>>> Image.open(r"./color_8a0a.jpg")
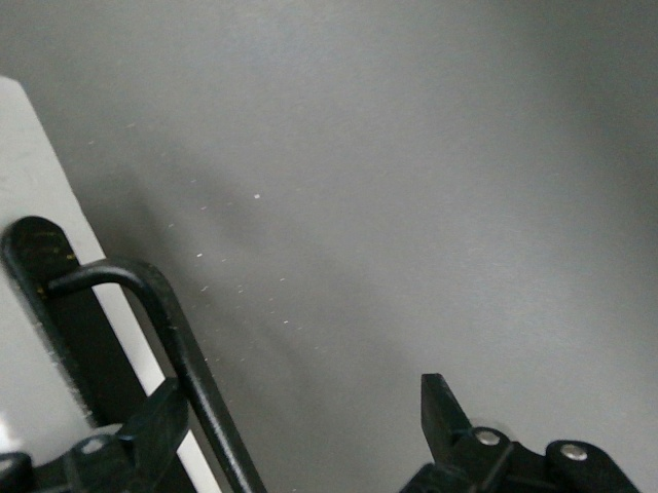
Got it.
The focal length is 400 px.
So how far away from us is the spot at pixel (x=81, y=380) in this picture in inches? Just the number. 5.3
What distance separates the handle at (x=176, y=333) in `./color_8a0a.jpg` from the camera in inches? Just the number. 5.2
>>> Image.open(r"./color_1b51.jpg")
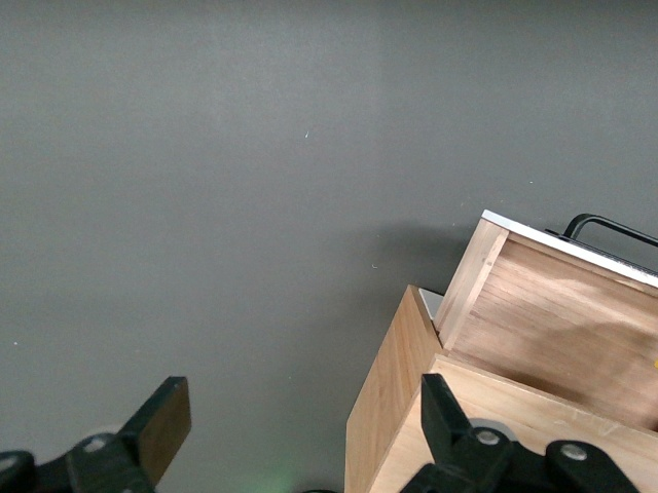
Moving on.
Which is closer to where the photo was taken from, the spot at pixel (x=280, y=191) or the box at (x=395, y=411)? box at (x=395, y=411)
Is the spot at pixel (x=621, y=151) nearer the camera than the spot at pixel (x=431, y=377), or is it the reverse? spot at pixel (x=431, y=377)
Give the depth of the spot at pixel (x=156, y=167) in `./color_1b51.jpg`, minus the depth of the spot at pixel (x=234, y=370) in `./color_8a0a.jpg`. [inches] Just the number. 9.6
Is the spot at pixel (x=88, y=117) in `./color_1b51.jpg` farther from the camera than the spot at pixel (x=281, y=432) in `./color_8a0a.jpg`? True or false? True
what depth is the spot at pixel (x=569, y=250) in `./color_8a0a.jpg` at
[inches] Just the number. 12.1
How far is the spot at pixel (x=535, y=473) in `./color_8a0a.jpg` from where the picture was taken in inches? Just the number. 3.9
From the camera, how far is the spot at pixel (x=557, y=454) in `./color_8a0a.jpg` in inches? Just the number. 3.8
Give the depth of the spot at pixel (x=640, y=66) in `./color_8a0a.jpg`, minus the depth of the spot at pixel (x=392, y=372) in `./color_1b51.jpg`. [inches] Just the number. -8.6
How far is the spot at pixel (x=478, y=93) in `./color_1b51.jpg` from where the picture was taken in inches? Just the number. 19.9
